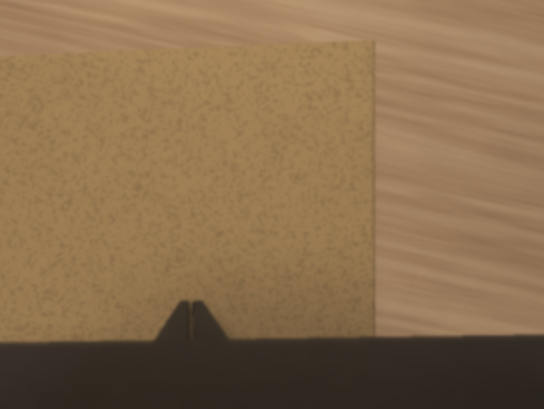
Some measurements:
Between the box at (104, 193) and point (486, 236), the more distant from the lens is point (486, 236).
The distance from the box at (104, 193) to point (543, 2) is 16.1 centimetres.
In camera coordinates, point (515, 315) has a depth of 25.7 centimetres.
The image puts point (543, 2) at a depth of 23.5 centimetres.
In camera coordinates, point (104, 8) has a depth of 21.9 centimetres.
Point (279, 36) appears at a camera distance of 22.8 centimetres.
